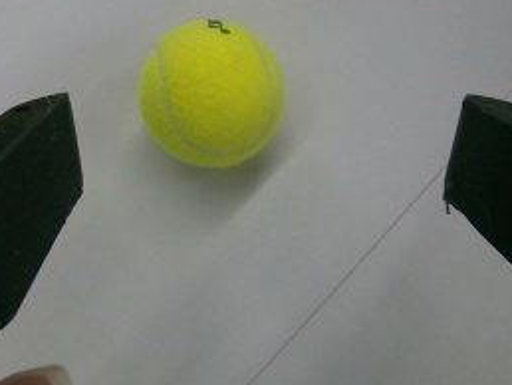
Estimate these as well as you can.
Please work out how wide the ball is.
The width across the ball works out to 61 millimetres.
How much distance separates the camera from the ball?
Relative to the camera, the ball sits at a depth of 167 millimetres.
